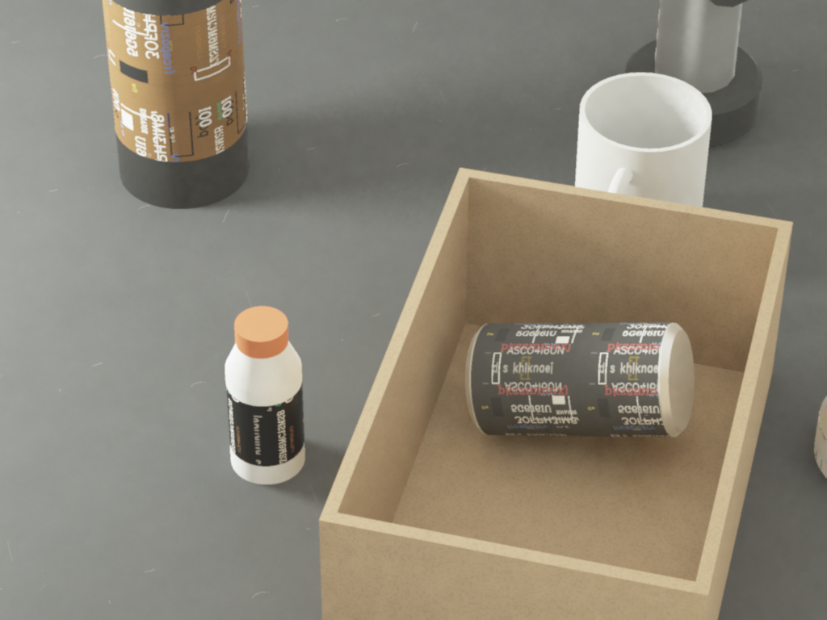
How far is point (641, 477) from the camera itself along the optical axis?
56.10 inches

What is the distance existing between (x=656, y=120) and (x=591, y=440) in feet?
0.80

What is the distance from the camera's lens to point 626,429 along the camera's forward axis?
139.2cm

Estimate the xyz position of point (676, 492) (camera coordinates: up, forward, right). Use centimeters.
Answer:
(-10.7, 141.6, 15.3)

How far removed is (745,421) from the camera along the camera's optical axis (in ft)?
4.24

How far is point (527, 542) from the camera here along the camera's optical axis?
138.6cm

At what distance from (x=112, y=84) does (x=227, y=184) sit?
103 mm

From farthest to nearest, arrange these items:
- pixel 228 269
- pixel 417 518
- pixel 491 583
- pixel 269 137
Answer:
pixel 269 137, pixel 228 269, pixel 417 518, pixel 491 583

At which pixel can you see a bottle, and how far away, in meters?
(265, 399), 1.378 meters

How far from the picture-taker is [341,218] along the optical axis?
1608 millimetres

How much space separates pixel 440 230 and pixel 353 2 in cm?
43.0

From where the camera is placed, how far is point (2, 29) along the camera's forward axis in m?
1.77

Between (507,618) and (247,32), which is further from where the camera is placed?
(247,32)

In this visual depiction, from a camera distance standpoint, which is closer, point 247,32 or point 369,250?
point 369,250

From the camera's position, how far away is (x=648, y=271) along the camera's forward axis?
4.791 ft

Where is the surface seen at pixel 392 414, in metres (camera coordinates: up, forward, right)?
(-0.058, 1.343, -0.011)

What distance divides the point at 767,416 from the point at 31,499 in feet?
1.45

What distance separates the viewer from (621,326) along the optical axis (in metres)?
1.40
